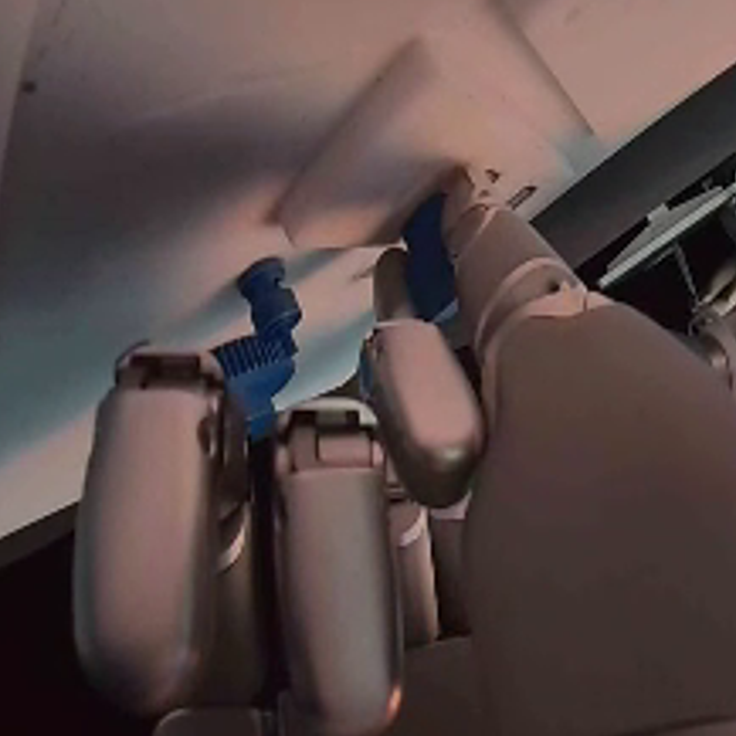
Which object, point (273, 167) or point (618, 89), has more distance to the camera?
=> Point (618, 89).
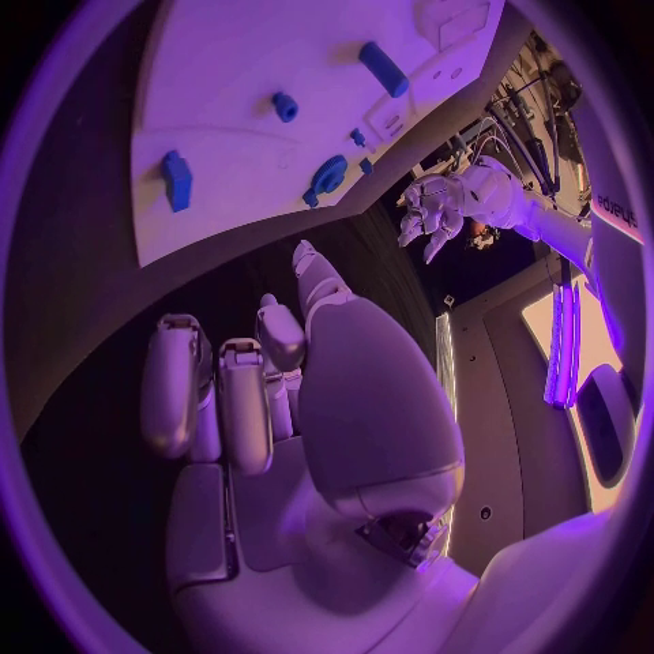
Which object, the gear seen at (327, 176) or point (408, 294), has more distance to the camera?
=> Point (408, 294).
